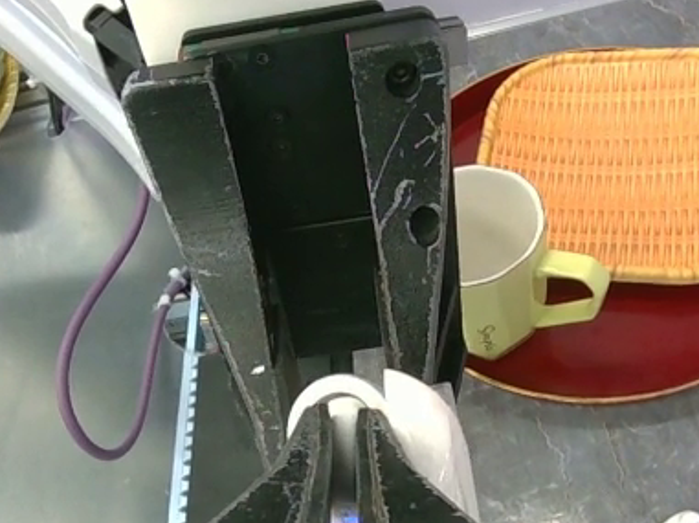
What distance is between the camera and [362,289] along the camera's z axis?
20.5 cm

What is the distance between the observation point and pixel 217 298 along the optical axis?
0.17 m

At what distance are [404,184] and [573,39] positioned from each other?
518mm

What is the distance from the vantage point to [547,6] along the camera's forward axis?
2.231 ft

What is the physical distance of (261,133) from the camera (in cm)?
17.8

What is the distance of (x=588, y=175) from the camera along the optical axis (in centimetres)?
51.9

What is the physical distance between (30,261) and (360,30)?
56.0 centimetres

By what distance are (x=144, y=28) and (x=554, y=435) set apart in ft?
1.15

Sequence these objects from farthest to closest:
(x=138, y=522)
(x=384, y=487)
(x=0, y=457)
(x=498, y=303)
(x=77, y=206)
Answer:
(x=77, y=206)
(x=0, y=457)
(x=138, y=522)
(x=498, y=303)
(x=384, y=487)

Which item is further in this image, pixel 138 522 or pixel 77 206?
pixel 77 206

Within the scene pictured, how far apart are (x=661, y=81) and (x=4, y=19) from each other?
43.7 centimetres

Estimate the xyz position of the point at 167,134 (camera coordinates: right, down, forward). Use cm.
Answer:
(-4.0, -2.8, 16.2)

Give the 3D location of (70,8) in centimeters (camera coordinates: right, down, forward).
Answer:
(-11.8, -10.6, 31.3)

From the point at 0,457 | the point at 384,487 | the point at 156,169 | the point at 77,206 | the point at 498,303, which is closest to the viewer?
the point at 384,487

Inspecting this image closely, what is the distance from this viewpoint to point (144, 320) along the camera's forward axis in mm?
570

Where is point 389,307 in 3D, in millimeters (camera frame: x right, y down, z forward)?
(9, 11, 167)

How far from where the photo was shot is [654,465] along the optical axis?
0.41 m

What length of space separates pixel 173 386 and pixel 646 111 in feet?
1.32

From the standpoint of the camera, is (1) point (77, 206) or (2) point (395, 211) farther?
(1) point (77, 206)

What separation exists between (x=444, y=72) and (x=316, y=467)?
0.09 meters

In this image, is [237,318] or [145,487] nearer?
[237,318]

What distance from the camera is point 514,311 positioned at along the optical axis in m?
0.41

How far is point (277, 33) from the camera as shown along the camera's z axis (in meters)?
0.17
